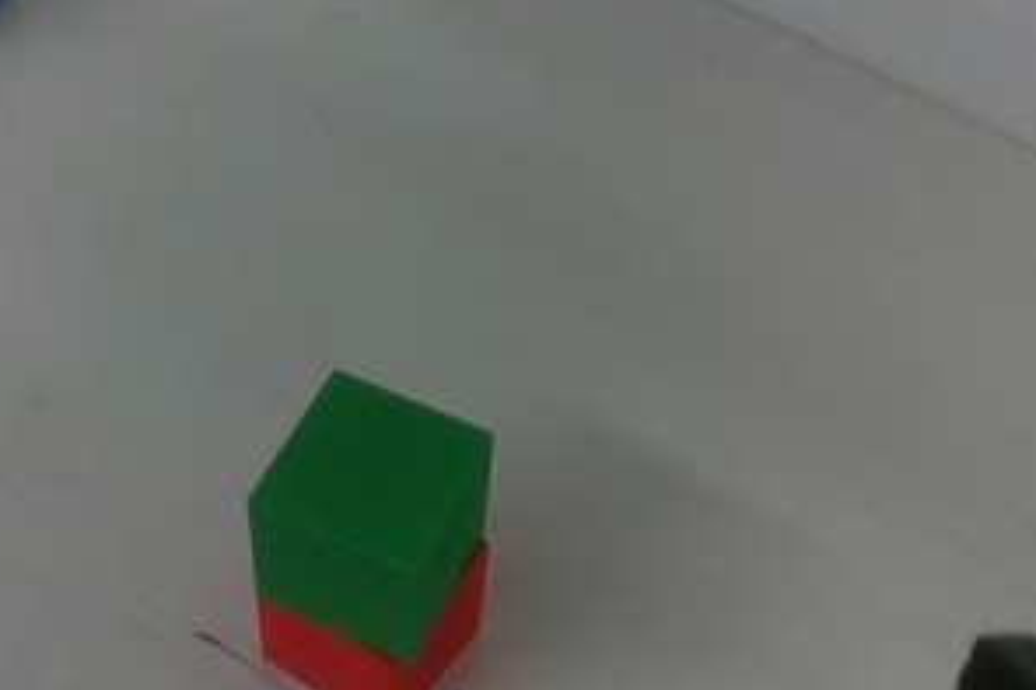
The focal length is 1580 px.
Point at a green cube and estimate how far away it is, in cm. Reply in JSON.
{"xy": [369, 499], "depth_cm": 41.4}
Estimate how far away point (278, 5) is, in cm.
69.9
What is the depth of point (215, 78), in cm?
66.7
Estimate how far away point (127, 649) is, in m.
0.50
